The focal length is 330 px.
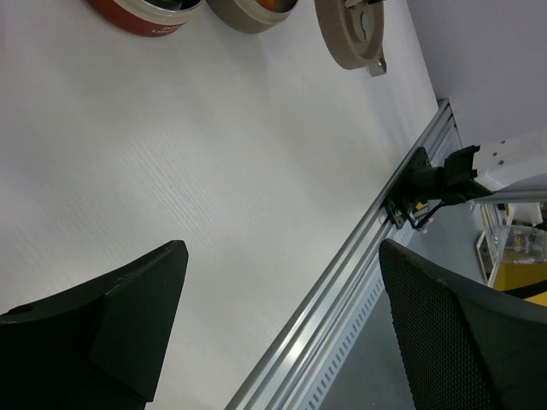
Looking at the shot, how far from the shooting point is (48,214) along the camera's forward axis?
0.260m

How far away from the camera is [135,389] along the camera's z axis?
101 millimetres

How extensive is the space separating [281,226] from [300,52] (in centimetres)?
24.4

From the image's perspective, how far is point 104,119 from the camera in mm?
290

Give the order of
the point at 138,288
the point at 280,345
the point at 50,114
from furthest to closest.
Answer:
the point at 280,345 > the point at 50,114 > the point at 138,288

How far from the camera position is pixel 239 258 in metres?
0.385

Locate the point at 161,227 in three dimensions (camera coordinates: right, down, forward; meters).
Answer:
(-0.113, 0.021, 0.322)

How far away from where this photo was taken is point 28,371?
6.2cm

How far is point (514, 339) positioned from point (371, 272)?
52.7 cm

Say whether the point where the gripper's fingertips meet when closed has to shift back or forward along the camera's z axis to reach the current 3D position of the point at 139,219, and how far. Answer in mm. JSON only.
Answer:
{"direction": "forward", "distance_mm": 159}

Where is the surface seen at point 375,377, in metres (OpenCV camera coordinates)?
(0.168, 0.294, 0.568)

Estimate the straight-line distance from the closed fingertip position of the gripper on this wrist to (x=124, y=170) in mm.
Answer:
212

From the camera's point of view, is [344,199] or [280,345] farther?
[344,199]

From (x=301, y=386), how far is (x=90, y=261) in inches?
12.57

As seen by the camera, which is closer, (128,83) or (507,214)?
(128,83)

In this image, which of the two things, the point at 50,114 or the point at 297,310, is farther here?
the point at 297,310

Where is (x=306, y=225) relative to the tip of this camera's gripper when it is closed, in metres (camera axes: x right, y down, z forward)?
(0.039, 0.009, 0.313)

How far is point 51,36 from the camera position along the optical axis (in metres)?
0.264

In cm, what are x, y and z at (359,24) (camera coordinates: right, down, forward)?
(7.4, -16.4, 29.9)

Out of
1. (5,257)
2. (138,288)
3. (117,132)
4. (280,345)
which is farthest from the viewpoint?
(280,345)

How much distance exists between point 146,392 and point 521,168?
21.74 inches

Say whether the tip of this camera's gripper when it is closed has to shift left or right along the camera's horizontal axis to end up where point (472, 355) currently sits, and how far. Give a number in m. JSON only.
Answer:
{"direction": "right", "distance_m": 0.043}

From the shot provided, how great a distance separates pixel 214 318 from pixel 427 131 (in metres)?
0.619

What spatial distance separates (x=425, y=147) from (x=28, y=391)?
0.772m

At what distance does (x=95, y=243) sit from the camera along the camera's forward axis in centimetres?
28.2

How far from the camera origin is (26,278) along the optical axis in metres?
0.249

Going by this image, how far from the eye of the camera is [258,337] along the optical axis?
400 millimetres
